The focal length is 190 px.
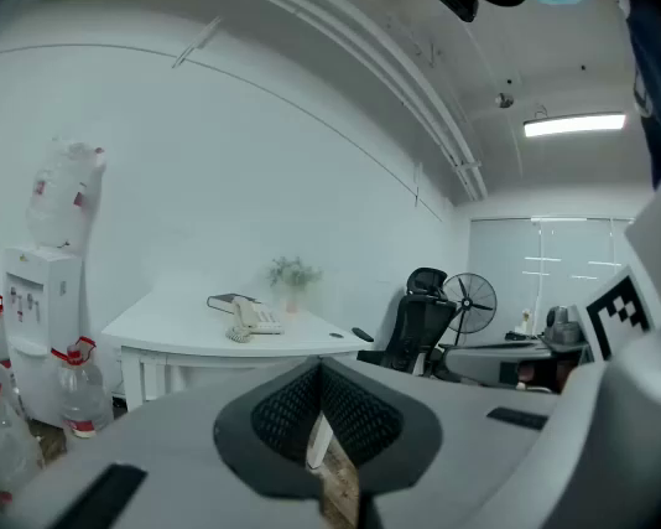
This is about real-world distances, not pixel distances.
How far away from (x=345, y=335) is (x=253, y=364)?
47.4cm

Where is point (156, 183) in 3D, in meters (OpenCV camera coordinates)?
(-0.873, -0.411, 0.681)

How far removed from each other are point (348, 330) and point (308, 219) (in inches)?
36.72

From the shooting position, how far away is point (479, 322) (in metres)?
2.049

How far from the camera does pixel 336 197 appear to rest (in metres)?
1.371

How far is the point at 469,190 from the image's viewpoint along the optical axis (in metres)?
2.455

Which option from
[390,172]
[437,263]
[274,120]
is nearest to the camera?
[274,120]

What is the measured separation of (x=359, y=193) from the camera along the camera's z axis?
1519 mm

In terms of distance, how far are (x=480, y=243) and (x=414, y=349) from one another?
233.4 cm

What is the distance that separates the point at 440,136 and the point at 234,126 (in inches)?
80.88

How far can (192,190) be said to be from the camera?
2.620 ft

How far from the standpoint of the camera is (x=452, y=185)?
2856 millimetres

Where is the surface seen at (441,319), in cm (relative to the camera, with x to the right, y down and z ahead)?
(77.7, 38.0, 119.5)

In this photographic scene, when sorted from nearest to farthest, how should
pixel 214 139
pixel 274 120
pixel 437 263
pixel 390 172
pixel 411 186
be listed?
pixel 214 139, pixel 274 120, pixel 390 172, pixel 411 186, pixel 437 263

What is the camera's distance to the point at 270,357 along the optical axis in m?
0.505

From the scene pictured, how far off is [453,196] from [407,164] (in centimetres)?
152.5

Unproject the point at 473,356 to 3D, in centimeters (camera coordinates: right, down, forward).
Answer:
(12.7, 8.0, 13.5)

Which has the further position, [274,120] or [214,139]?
[274,120]

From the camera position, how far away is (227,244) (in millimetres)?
932

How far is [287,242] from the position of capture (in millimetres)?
1151

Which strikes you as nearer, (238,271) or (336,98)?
(238,271)

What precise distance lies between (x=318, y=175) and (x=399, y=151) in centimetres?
124.9

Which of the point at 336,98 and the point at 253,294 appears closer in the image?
the point at 253,294
